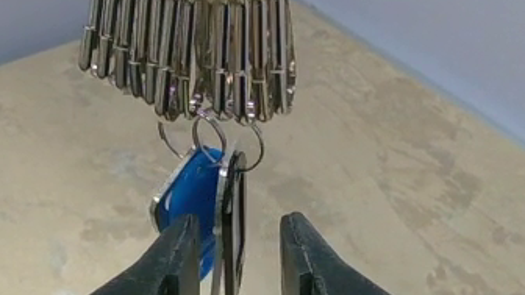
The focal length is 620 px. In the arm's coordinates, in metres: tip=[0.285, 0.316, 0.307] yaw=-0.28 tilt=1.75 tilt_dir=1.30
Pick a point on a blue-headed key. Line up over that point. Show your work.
Blue-headed key: at (189, 200)
Spot straight below the gripper: (240, 224)
Offset right in the picture ≈ -0.012 m
Offset up in the picture ≈ 0.005 m
Picture right, in the arm's axes = (cos(yaw), sin(yaw)) = (cos(-0.28), sin(-0.28)) = (0.961, -0.276)
Picture up, in the arm's axes = (-sin(yaw), cos(yaw)) = (0.276, 0.961)
Move = offset right * picture right + offset up * picture up = -0.012 * (0.961, -0.276) + 0.005 * (0.276, 0.961) = (-0.010, 0.008) m
New position = tip + move = (0.285, 0.316) + (-0.010, 0.008) = (0.275, 0.324) m
Distance to move = sqrt((-0.010)^2 + 0.008^2) = 0.013 m
Lined up before moving (within 0.02 m)? 0.013 < 0.02, so yes
